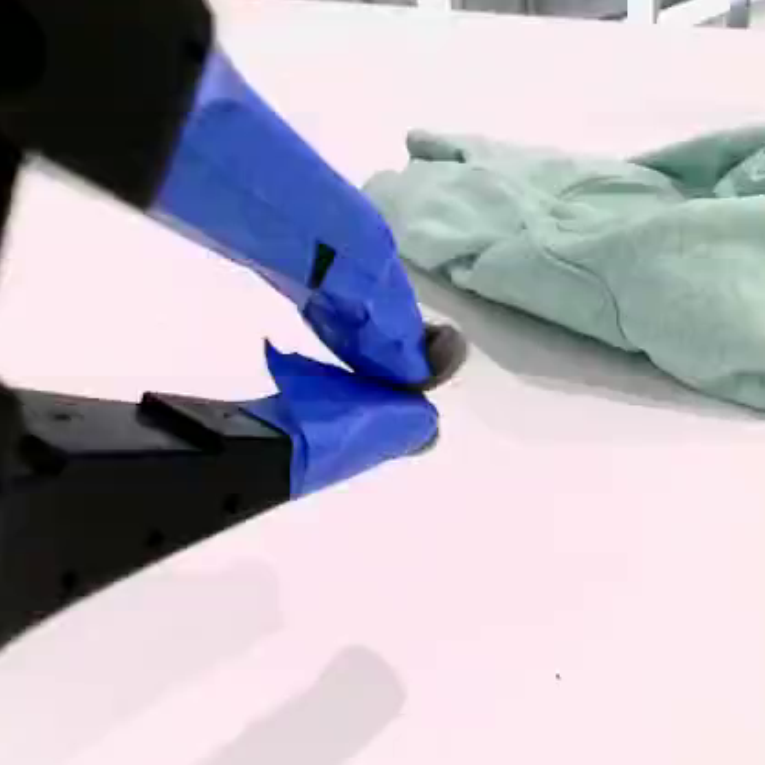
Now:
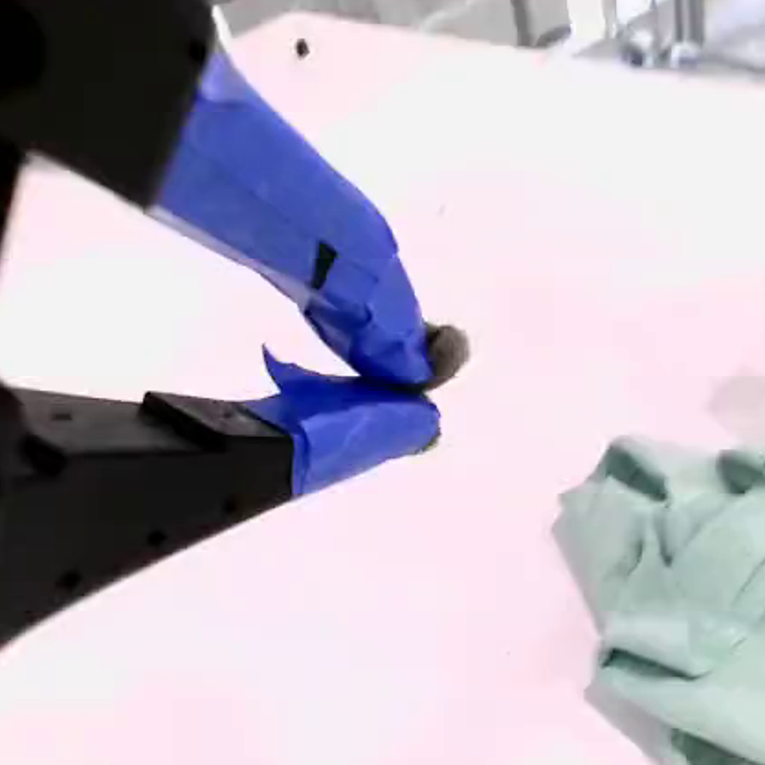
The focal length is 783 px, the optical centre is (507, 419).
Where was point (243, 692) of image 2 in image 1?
out of view
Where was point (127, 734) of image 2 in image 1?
out of view
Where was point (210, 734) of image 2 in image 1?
out of view
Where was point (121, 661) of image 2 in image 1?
out of view
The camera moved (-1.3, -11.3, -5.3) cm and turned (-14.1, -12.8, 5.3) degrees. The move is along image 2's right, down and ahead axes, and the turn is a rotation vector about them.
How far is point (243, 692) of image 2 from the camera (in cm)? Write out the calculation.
Match in image 1: out of view, so can't triangulate
Estimated depth ≈ 27.6 cm
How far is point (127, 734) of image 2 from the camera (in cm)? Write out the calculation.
Match in image 1: out of view, so can't triangulate
Estimated depth ≈ 27.8 cm
